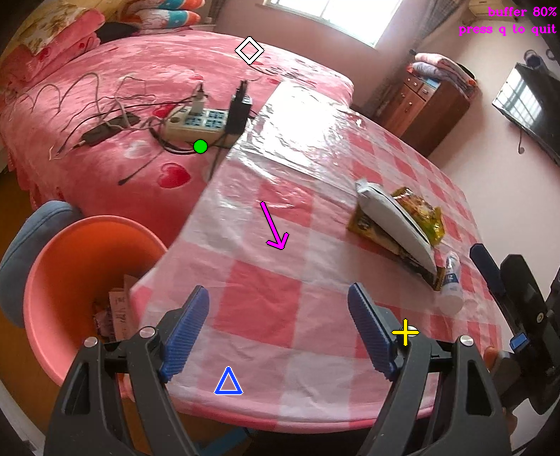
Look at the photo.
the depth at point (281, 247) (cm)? 18.5
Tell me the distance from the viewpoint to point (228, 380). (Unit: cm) 11.4
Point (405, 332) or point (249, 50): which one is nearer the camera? point (405, 332)
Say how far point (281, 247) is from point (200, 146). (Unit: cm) 27.8
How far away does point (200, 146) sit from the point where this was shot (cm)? 35.7
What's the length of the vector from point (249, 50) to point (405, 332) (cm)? 144.8
